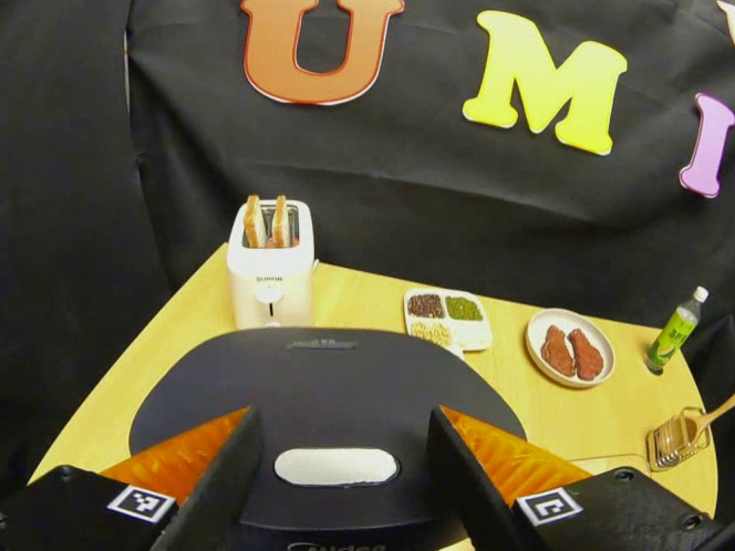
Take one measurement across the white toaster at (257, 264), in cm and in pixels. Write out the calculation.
Real size: about 11.1 cm
Opposite edges: (227, 266), (313, 262)
Size in the image = sqrt((313 - 227)^2 + (266 - 262)^2) = 86 px
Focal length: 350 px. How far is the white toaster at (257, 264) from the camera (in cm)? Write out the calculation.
Distance from the camera = focal length * real size / size in the image = 350 * 11.1 / 86 = 45.2 cm
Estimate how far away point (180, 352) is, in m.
0.474
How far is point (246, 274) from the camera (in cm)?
42.6
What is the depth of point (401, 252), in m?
0.756
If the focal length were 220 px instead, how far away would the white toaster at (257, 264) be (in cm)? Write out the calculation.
Distance from the camera = focal length * real size / size in the image = 220 * 11.1 / 86 = 28.4 cm
